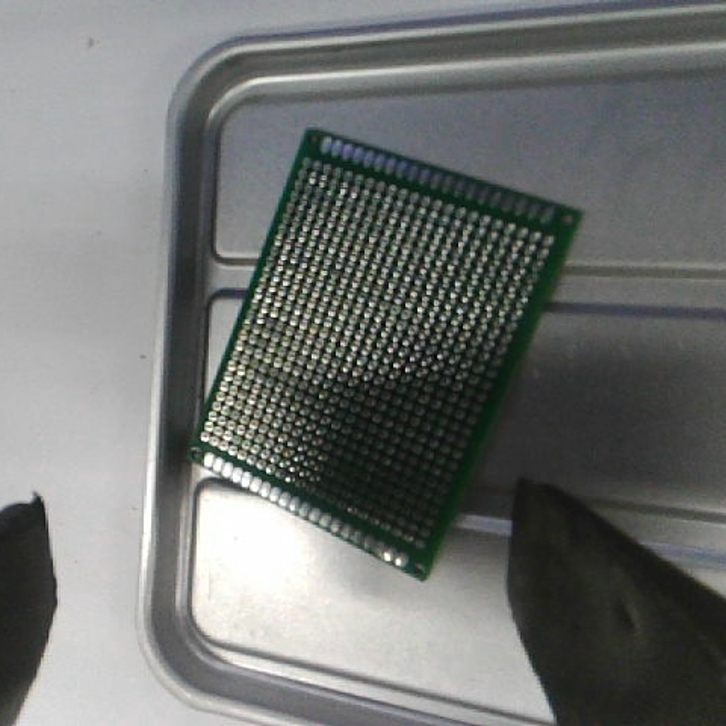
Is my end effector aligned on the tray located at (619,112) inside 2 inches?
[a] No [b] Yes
[a] No
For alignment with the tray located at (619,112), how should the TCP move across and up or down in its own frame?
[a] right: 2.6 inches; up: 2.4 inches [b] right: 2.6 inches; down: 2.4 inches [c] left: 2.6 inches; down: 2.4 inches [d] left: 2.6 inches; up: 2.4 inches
[a] right: 2.6 inches; up: 2.4 inches
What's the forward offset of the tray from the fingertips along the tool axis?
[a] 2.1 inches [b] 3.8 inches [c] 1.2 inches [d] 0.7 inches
[a] 2.1 inches
